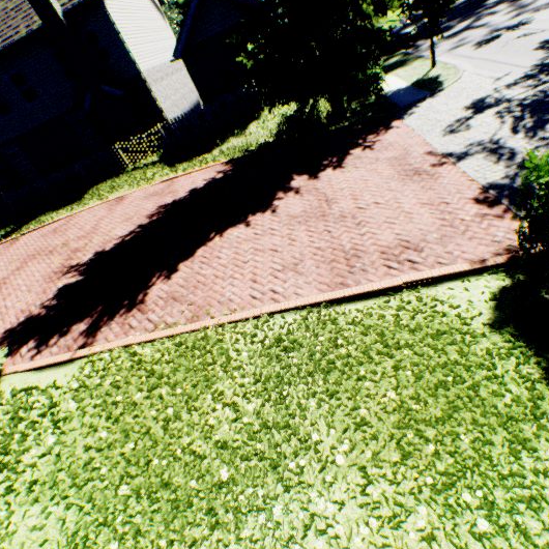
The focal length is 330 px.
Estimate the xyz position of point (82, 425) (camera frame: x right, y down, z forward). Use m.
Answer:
(-2.89, 2.28, 4.97)

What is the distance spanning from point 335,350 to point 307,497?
1950 mm

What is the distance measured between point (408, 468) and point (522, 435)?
1205 mm

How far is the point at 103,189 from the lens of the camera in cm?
1688

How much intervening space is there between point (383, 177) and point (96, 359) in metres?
8.12

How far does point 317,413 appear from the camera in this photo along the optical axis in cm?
418

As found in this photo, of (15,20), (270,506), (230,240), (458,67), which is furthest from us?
(15,20)

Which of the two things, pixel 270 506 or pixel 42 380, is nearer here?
pixel 270 506

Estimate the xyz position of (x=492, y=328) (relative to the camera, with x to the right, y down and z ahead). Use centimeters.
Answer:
(306, 77, 456)

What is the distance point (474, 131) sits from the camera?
31.0 ft

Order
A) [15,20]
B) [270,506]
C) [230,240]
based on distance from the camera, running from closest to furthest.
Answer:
[270,506] → [230,240] → [15,20]

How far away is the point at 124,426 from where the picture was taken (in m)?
4.84

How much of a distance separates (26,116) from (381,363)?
80.9ft

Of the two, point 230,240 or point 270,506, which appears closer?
point 270,506

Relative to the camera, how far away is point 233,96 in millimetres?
16588

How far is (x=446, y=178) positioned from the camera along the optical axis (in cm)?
813

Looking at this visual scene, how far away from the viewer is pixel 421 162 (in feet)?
30.3

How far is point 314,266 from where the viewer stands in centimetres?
675

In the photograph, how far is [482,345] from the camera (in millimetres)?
4396

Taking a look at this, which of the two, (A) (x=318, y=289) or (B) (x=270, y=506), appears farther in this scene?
(A) (x=318, y=289)

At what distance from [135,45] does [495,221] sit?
20.8 meters

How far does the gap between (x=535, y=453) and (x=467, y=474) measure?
71 cm

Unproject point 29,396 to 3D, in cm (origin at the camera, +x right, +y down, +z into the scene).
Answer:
(-437, 219, 594)
